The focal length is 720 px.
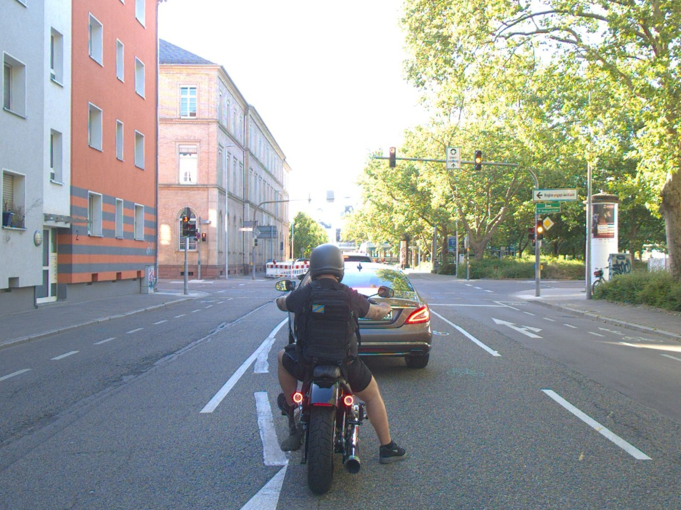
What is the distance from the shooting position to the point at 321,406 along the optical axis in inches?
170

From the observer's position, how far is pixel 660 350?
12.7m

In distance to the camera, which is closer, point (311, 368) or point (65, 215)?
point (311, 368)

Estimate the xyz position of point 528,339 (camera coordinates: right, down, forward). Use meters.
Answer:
(3.65, 1.56, 13.89)

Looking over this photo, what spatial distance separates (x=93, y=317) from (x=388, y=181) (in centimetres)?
5787

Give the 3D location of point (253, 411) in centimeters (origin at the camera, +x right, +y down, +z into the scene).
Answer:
(-89, 152, 740)

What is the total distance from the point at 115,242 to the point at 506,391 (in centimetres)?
2043

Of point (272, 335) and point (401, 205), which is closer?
point (272, 335)

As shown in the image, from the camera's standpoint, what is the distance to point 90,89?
23567 millimetres

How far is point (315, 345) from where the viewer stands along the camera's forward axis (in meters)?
4.78

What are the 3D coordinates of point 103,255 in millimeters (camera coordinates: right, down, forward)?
(-8049, 13, 24856)

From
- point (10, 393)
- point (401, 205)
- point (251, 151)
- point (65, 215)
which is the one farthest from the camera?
point (401, 205)

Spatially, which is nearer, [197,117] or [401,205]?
[197,117]

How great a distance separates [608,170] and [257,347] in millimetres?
48897

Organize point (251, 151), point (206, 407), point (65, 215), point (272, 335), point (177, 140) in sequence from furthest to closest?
point (251, 151) → point (177, 140) → point (65, 215) → point (272, 335) → point (206, 407)

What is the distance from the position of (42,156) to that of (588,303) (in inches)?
691

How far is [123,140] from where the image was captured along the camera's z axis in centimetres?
2699

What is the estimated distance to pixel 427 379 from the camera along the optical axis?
912 centimetres

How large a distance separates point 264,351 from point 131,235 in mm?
17290

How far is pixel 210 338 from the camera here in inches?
558

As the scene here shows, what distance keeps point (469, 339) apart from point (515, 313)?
310 inches

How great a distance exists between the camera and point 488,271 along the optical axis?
54.0m

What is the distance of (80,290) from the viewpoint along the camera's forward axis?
912 inches
